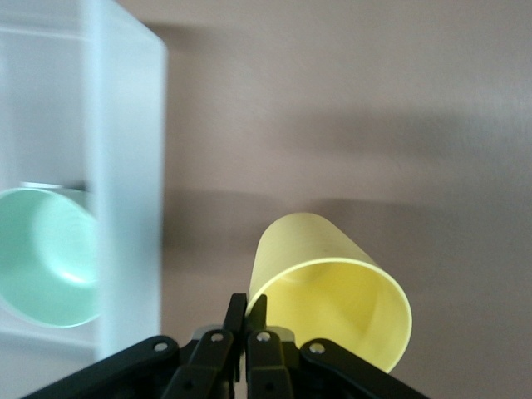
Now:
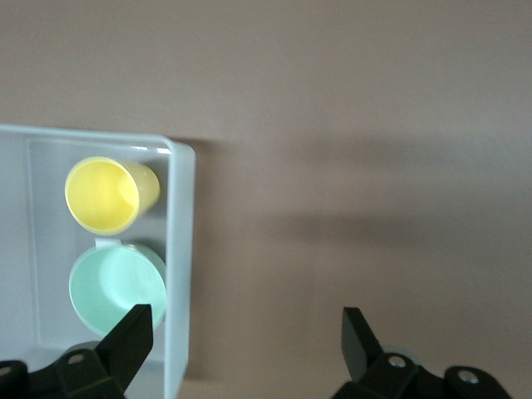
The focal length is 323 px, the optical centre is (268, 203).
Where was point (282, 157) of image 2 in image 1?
[305, 55]
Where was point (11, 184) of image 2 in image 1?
out of view
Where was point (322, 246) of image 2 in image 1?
[361, 206]
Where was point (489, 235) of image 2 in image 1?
out of view
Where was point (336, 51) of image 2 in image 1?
out of view
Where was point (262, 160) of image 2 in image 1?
[272, 61]
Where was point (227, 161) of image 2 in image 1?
[215, 62]
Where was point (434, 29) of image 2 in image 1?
out of view
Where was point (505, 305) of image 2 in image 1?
out of view
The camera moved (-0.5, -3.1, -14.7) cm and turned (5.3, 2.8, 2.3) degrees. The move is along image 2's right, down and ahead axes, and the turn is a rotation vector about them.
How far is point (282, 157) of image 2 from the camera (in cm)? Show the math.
Match in image 1: (305, 55)
Lens distortion: small
Without the rotation = (305, 55) rotated by (-5.3, -2.8, -2.3) degrees = (283, 89)
Shift in y = 89 − 157 = -68 px
Pixels from centre = 89 − 203 = -114 px
Depth = (focal length × move down − pixels from centre × move ahead) / shift = (323 × (-3.1) − (-114) × (-14.7)) / (-68) = (-1001.3 − 1675.8) / (-68) = -2677.1 / (-68) = 39.4 cm
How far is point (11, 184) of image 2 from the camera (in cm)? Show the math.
Match in image 1: out of view, so can't triangulate
Depth by eye ≈ 41.3 cm
